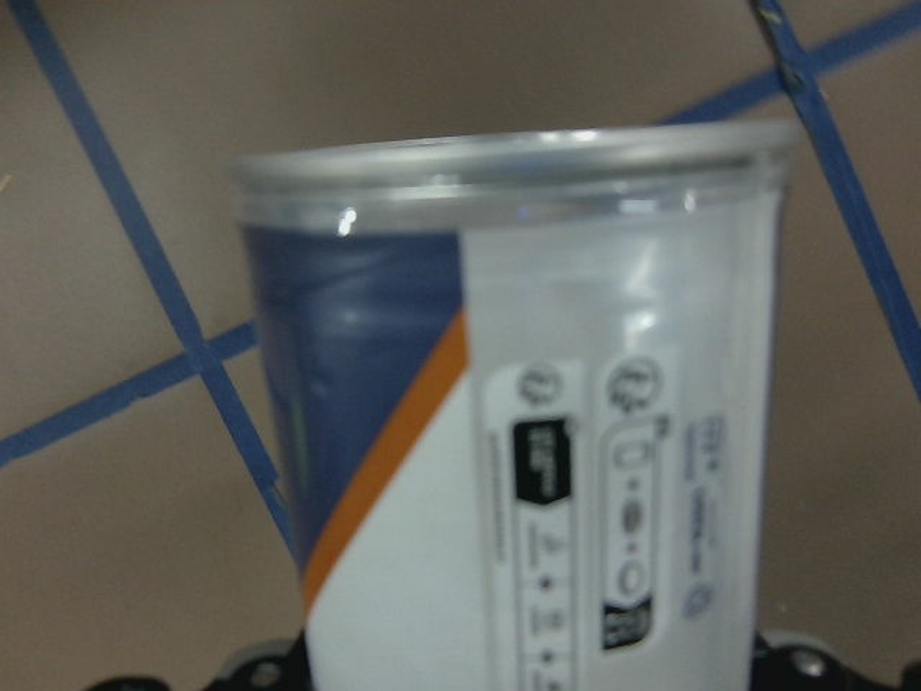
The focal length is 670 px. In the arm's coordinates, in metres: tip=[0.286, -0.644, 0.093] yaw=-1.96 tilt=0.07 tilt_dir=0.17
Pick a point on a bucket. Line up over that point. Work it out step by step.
Bucket: pixel (533, 477)
Spot straight below the gripper: (506, 489)
Gap right in the picture: about 0.002 m
Gap up in the picture: about 0.043 m
Picture right, in the arm's axes = (cos(yaw), sin(yaw)) = (cos(-1.96), sin(-1.96)) = (-0.379, -0.925)
Picture up, in the arm's axes = (-sin(yaw), cos(yaw)) = (0.925, -0.379)
Move = gap right * picture right + gap up * picture up = 0.002 * (-0.379, -0.925) + 0.043 * (0.925, -0.379) = (0.039, -0.018) m
Goal = tip + move = (0.286, -0.644) + (0.039, -0.018) = (0.325, -0.662) m
Distance to move = sqrt(0.039^2 + (-0.018)^2) = 0.043 m
Lined up before the move (within 0.02 m)? 0.043 >= 0.02, so no
